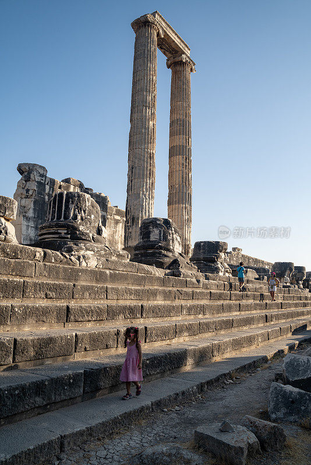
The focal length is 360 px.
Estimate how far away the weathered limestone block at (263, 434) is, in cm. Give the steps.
Edge pixels: (241, 424), (286, 439)
Real size ~ 36.6 cm
Size in pixels = sqrt((286 - 241)**2 + (439 - 424)**2) = 47 px
Distance = focal length * real size / size in pixels = 360 * 36.6 / 47 = 280.3 cm
